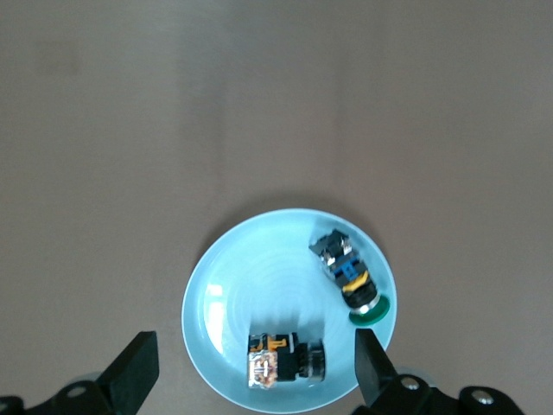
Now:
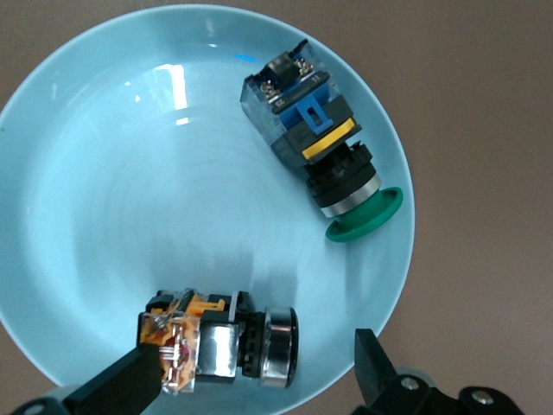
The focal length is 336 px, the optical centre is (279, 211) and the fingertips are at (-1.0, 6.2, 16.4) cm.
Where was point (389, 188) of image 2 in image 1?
[383, 297]
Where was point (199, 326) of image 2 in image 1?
[276, 357]
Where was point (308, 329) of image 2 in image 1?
[336, 361]
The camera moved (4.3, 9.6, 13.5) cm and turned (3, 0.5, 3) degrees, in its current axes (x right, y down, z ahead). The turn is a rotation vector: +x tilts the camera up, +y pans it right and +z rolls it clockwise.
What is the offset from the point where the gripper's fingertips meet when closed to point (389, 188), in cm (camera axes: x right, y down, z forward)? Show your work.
Match in image 1: (383, 297)
Lens distortion: small
Without the rotation = (383, 297) rotated by (-3, -0.5, -3) degrees = (386, 310)
Parallax in y = 310 - 188 = 122 px
Pixels from centre = 310 - 211 = 99 px
Depth = (focal length · move down - pixels from centre · move ahead) / parallax = (336 · 9.6 - 99 · 13.5) / 122 = (3225.6 - 1336.5) / 122 = 1889.1 / 122 = 15.5 cm
Right of the camera = (x - centre x) · depth / focal length = (389 - 279) · 15.5 / 336 = 5.1 cm
Down from the camera = (y - centre y) · depth / focal length = (188 - 211) · 15.5 / 336 = -1.1 cm
Offset = (right, down, depth) - fingertips = (5.1, -1.1, 15.5) - (-1.0, 6.2, 16.4) = (6.1, -7.3, -0.9) cm
If I closed now, would that point be between the fingertips? no
